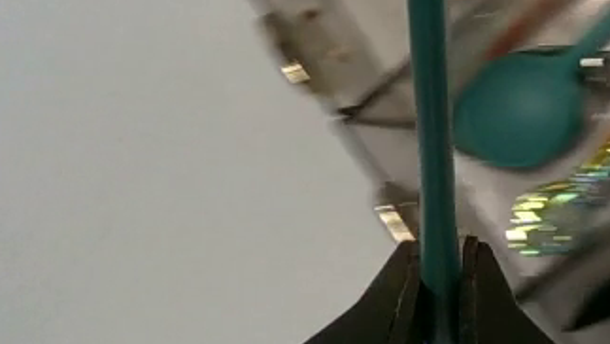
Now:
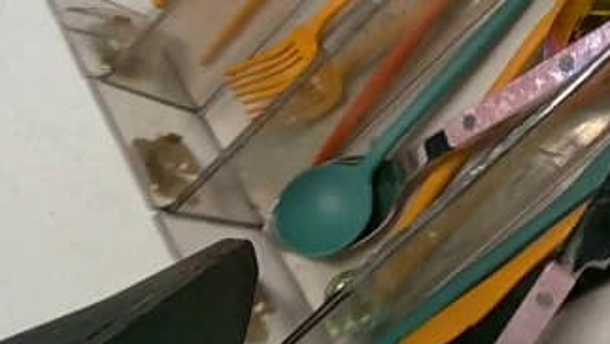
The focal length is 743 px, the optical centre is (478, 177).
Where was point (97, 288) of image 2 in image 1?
[190, 184]
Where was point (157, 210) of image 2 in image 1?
[337, 115]
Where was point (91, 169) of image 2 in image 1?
[166, 38]
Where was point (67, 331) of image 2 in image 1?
on the gripper
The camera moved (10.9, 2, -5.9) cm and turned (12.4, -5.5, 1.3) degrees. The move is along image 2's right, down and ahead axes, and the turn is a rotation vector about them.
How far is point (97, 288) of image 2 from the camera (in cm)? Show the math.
In image 1: (190, 184)
Lens distortion: small
With the camera's turn undone = (190, 184) rotated by (-12.4, 5.5, -1.3) degrees = (265, 351)
Disparity in x = 265 - 97 = 168 px
Pixels from centre = 265 - 478 = -213 px
Depth = (focal length * move right - pixels from centre * move ahead) / disparity = (743 * 10.9 - (-213) * (-5.9)) / 168 = (8098.7 - 1256.7) / 168 = 6842 / 168 = 40.7 cm
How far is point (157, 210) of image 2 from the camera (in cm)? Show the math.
In image 1: (337, 115)
Lens distortion: small
With the camera's turn undone = (337, 115) rotated by (-12.4, 5.5, -1.3) degrees = (410, 279)
Disparity in x = 410 - 157 = 253 px
Pixels from centre = 410 - 478 = -68 px
Depth = (focal length * move right - pixels from centre * move ahead) / disparity = (743 * 10.9 - (-68) * (-5.9)) / 253 = (8098.7 - 401.2) / 253 = 7697.5 / 253 = 30.4 cm
